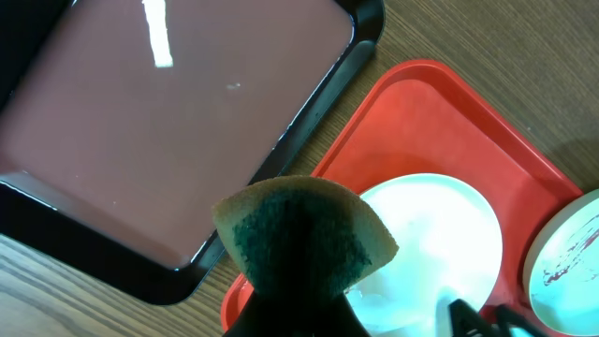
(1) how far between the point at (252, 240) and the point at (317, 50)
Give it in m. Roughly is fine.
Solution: 0.20 metres
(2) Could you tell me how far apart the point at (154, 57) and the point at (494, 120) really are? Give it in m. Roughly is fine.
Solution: 0.28 metres
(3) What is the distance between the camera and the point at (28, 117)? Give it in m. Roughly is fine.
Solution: 0.21 metres
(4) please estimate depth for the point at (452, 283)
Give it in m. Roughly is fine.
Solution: 0.30 metres
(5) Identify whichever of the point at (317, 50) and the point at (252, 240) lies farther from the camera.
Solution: the point at (317, 50)
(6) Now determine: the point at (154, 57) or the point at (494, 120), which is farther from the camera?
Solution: the point at (494, 120)
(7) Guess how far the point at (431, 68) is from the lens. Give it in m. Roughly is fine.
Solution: 0.24 metres
